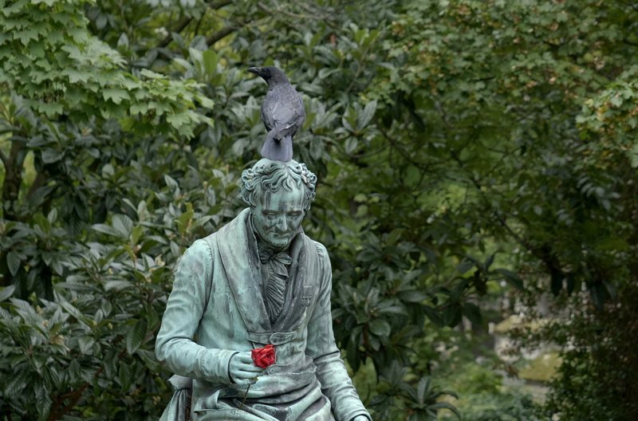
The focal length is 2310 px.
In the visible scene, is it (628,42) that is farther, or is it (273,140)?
(628,42)

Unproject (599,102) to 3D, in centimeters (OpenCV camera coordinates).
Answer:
(198, -76, 1630)

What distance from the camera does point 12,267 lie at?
16.7m

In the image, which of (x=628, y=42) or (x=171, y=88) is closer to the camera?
(x=171, y=88)

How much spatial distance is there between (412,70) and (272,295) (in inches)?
365

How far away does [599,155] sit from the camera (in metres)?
18.9

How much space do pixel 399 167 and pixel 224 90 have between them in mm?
3583

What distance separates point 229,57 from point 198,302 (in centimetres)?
1213

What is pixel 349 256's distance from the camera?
19406 mm

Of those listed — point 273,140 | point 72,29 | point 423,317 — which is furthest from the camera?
point 423,317

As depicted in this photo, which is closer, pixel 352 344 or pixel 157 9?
pixel 352 344

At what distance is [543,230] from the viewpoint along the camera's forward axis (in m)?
21.2

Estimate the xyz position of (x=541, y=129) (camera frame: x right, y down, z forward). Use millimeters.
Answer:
(2018, -733, 20937)

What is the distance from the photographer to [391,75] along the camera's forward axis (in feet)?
62.7

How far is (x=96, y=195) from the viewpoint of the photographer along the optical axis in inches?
728

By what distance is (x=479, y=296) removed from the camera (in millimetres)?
20469

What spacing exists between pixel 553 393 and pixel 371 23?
694 centimetres

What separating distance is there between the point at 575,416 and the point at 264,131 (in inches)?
311

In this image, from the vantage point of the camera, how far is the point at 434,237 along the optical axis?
789 inches

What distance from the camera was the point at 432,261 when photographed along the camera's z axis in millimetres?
19844

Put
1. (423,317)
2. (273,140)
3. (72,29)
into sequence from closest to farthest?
(273,140) → (72,29) → (423,317)

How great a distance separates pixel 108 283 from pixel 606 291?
294 inches

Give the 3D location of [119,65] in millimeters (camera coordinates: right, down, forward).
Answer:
(-1427, -1034, 16516)
